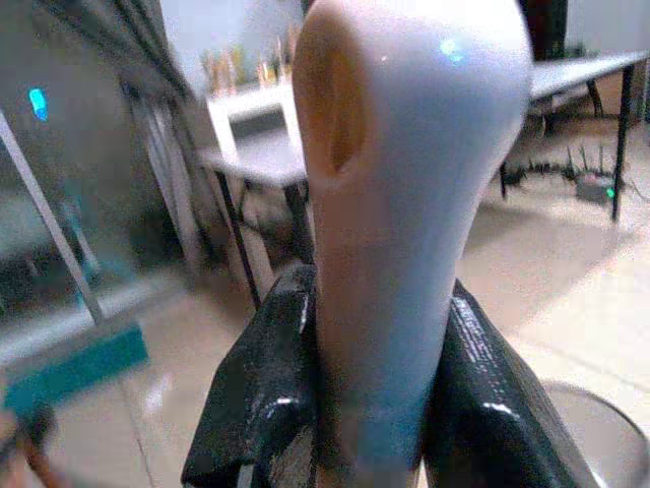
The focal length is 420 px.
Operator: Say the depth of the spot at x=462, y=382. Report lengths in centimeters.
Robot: 5.9 cm
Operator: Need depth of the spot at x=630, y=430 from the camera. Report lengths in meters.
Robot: 0.671 m
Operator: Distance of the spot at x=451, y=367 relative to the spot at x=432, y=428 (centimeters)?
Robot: 1.2 cm
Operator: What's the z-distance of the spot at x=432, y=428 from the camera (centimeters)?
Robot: 6.5 cm
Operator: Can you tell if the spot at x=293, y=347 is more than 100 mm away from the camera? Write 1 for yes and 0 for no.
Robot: 0
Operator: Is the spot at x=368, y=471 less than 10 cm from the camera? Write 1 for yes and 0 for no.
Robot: 1
